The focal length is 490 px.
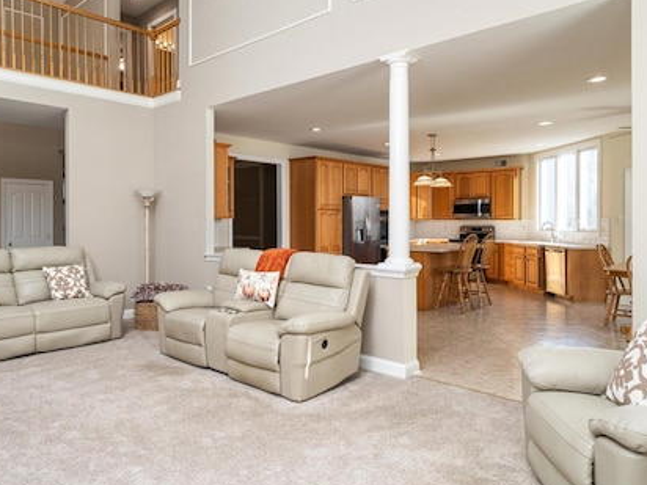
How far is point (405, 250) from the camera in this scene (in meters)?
4.20

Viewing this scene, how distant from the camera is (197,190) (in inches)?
228

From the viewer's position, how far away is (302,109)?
5789 mm

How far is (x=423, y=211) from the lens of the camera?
1114 centimetres

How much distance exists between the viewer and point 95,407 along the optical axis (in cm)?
316

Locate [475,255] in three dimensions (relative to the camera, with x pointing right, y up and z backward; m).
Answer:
(2.14, -0.17, -7.43)

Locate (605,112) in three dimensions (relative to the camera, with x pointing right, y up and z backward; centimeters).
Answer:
(349, 166, -665)

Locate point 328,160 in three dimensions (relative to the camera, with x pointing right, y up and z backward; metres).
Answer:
(0.06, 1.39, -8.31)

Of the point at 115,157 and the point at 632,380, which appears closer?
the point at 632,380

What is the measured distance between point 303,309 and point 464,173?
7817mm

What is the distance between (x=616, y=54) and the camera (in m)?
4.23

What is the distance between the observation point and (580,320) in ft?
21.6

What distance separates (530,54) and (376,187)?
538 cm

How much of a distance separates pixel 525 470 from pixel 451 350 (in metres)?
2.33

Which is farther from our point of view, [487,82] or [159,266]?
[159,266]

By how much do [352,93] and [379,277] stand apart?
211 centimetres

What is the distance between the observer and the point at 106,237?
598 cm

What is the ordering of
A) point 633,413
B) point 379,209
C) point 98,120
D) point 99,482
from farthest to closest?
point 379,209 → point 98,120 → point 99,482 → point 633,413

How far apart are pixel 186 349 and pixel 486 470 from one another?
8.43 ft

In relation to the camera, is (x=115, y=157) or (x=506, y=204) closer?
(x=115, y=157)

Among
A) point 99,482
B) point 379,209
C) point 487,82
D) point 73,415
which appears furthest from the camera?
point 379,209

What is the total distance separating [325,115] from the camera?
618cm

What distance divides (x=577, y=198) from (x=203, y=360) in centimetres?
755
